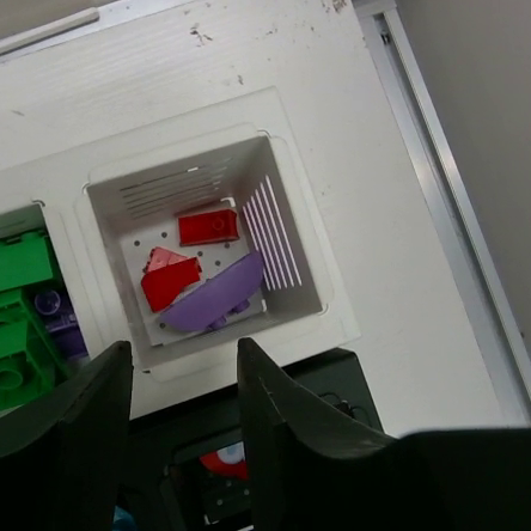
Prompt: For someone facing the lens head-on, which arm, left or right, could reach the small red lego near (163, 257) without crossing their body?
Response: right

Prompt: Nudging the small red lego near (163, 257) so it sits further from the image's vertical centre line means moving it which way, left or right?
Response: left

